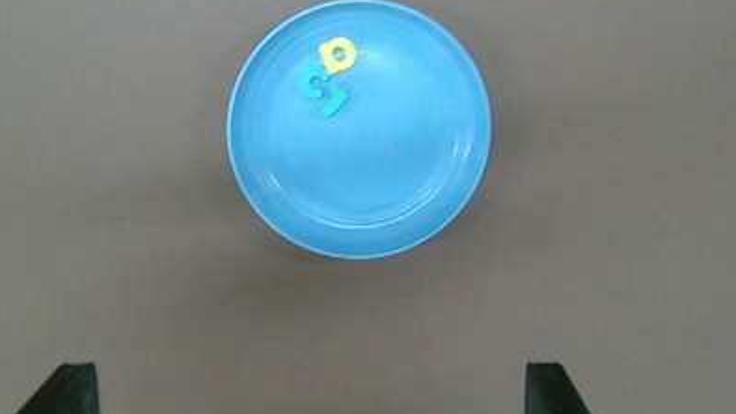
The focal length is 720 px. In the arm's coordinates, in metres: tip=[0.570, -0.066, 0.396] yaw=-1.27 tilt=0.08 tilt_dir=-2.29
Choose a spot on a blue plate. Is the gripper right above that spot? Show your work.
Blue plate: pixel (360, 107)
Spot straight below the gripper: (324, 105)
Gap right in the image ≈ 0.028 m
Gap up in the image ≈ -0.004 m
Image right, in the arm's axes = (cos(yaw), sin(yaw)) = (cos(-1.27), sin(-1.27)) = (0.296, -0.955)
Image up, in the arm's axes = (-sin(yaw), cos(yaw)) = (0.955, 0.296)
Move = gap right × image right + gap up × image up = 0.028 × (0.296, -0.955) + (-0.004) × (0.955, 0.296) = (0.004, -0.028) m
Target = tip + move = (0.570, -0.066) + (0.004, -0.028) = (0.574, -0.094) m
Length of the move = √(0.004² + (-0.028)²) = 0.028 m
Lined up (within 0.02 m)? 0.028 ≥ 0.02, so no
